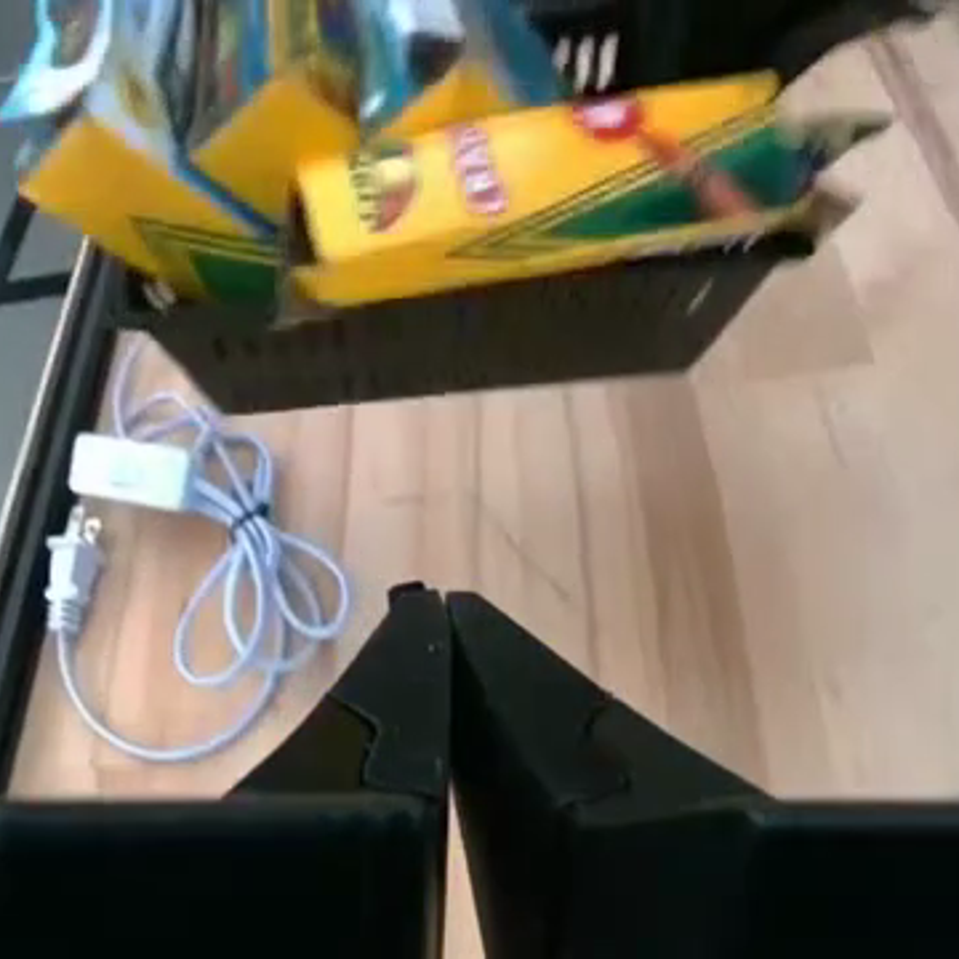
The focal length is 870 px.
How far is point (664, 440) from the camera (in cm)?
33.5
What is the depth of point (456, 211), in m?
0.160
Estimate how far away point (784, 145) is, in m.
0.160
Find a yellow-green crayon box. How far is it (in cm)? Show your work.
Location: (273, 102)
Edge pixels: (195, 111), (352, 111)
Apparent size = 352 - 195 = 157 px
Physical size ≈ 3.1 cm
Depth = focal length × physical size / apparent size = 870 × 3.1 / 157 = 17.2 cm
